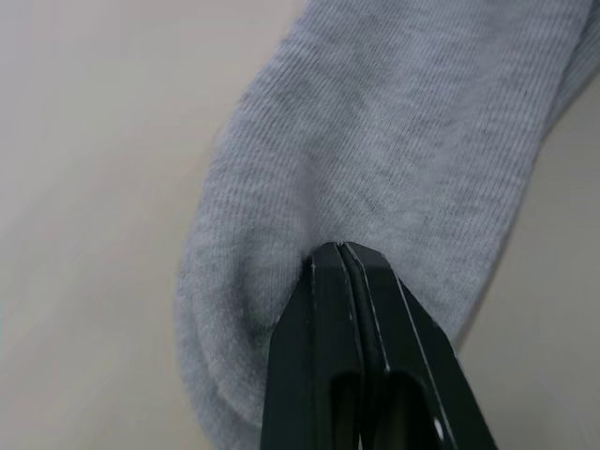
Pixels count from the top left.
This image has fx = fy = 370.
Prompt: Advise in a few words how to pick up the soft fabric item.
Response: Pinch a fold and lift gently.

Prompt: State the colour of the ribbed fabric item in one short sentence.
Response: The ribbed fabric item is grey.

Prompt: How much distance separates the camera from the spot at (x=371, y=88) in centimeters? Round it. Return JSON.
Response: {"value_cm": 10}

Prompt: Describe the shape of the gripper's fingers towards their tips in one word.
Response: Tapered

